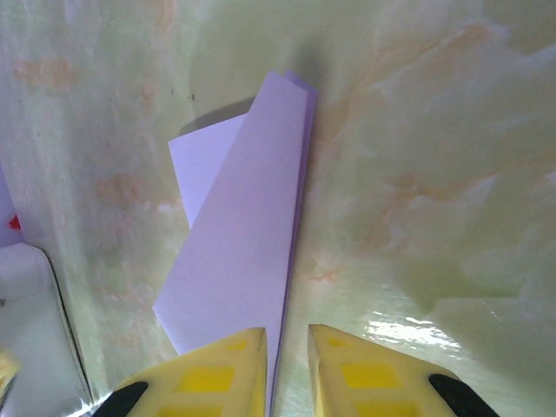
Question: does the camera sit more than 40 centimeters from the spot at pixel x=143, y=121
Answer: no

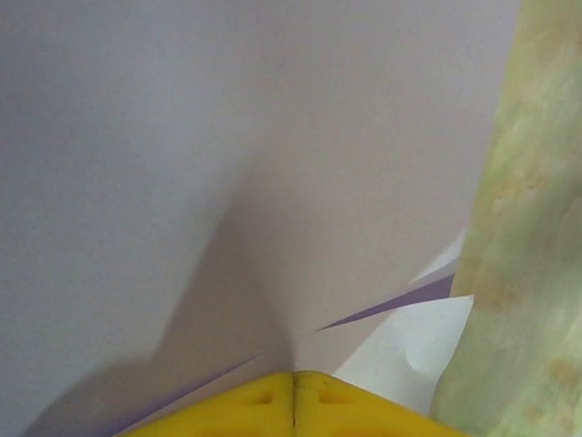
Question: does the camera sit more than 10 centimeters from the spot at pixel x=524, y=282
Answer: yes

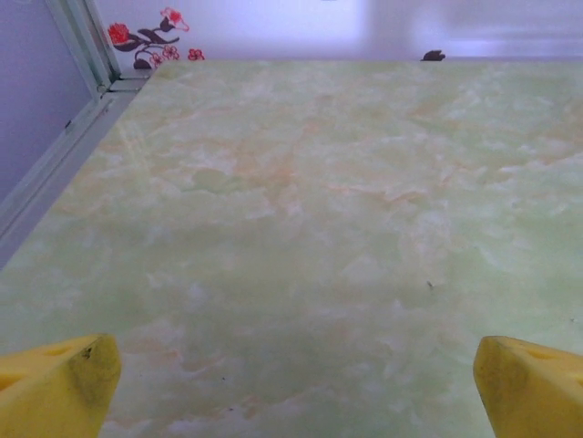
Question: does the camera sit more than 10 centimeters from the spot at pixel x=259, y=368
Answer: yes

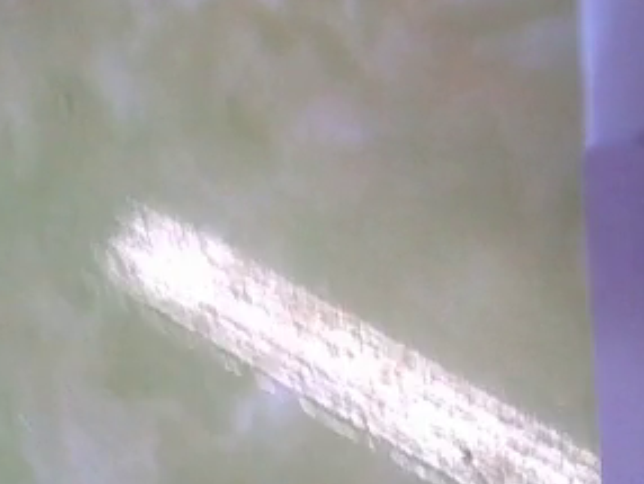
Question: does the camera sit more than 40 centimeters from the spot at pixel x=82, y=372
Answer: no

